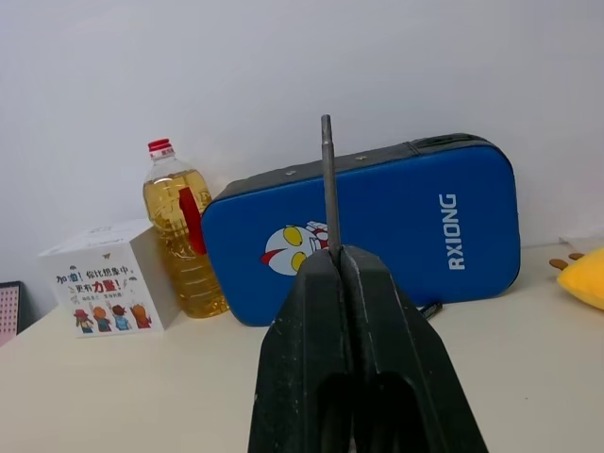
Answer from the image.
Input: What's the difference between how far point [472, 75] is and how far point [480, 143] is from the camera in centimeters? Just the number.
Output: 9.3
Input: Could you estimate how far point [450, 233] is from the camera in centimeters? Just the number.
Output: 41.7
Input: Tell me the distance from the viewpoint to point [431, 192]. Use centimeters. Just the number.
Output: 40.1
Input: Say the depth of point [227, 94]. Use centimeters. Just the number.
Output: 55.1
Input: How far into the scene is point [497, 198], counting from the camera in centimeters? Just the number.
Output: 39.6
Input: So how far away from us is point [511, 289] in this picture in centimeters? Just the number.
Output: 45.9
